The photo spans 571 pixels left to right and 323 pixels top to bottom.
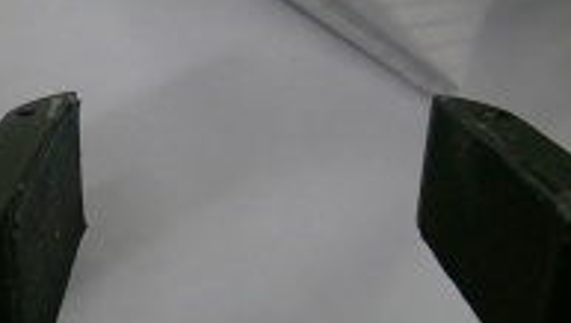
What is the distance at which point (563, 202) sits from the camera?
0.076 meters

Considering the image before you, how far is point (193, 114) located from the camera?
151 millimetres

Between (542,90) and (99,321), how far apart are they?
0.510 ft

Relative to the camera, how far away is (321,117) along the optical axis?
0.168 m

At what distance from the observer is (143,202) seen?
138mm

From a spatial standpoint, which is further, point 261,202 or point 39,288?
point 261,202

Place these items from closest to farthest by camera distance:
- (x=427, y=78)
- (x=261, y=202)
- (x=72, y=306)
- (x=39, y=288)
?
(x=39, y=288), (x=72, y=306), (x=261, y=202), (x=427, y=78)

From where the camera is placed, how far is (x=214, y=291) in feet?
0.455

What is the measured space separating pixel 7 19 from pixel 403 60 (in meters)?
0.103

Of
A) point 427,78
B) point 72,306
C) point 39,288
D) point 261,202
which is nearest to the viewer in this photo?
point 39,288

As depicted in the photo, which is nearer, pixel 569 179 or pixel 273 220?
pixel 569 179

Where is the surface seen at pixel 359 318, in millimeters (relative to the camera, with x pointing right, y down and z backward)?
(16, 36, -154)

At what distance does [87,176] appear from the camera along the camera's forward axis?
0.134 metres

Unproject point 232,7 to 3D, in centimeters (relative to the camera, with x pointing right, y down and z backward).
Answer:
(-1.4, -4.0, -16.6)

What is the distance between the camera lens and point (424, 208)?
4.29 inches

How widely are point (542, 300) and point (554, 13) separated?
17.6 cm

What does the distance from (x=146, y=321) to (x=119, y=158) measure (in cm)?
3.5

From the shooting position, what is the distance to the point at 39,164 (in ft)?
0.257

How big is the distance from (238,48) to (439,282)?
3.03 inches

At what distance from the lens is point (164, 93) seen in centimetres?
14.9

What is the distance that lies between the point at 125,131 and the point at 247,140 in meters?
0.030

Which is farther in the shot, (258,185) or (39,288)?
(258,185)

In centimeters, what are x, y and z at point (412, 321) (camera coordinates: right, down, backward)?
(2.9, 3.8, -16.0)
